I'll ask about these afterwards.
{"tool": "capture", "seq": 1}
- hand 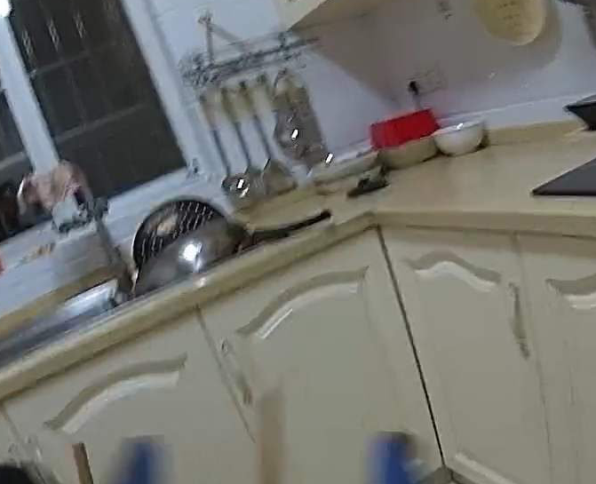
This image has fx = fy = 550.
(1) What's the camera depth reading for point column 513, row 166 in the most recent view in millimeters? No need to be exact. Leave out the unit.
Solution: 1130
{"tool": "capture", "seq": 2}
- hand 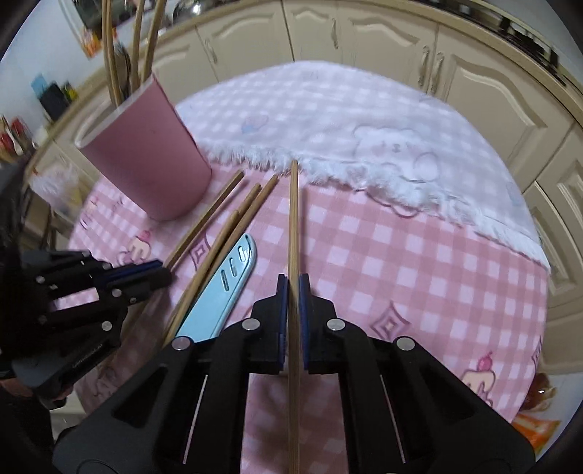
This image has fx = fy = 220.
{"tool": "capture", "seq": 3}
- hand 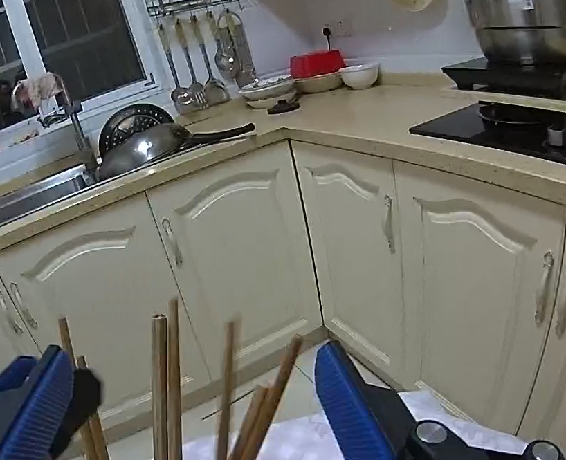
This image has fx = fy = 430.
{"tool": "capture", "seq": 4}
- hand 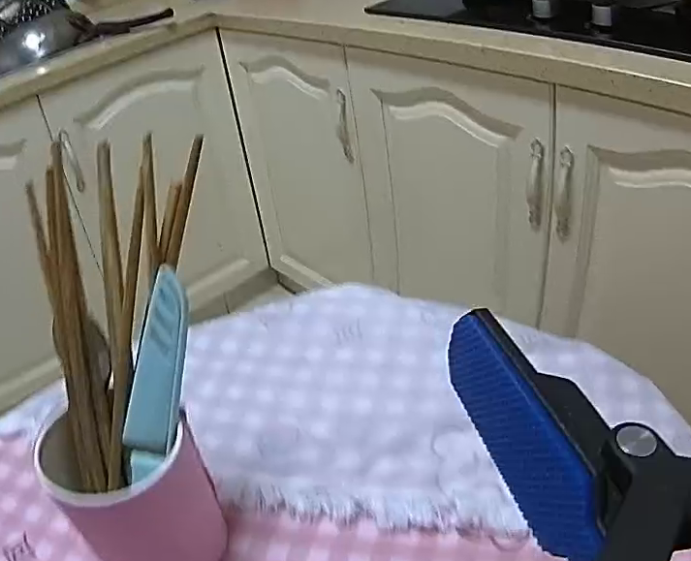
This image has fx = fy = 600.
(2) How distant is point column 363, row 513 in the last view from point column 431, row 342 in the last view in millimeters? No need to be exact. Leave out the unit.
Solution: 154
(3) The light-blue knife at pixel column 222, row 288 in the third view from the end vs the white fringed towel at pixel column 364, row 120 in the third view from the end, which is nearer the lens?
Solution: light-blue knife
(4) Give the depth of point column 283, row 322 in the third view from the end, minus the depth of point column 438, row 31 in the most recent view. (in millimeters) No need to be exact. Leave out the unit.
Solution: -756
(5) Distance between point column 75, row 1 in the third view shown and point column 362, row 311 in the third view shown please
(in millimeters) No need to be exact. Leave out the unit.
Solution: 1508
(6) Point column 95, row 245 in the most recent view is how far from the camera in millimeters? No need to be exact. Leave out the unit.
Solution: 1231
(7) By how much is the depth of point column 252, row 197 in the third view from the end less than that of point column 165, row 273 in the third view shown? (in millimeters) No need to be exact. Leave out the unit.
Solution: 941
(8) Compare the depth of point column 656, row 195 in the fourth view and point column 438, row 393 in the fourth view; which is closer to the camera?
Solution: point column 438, row 393 in the fourth view
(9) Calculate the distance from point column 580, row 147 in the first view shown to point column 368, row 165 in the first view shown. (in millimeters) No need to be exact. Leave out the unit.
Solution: 658
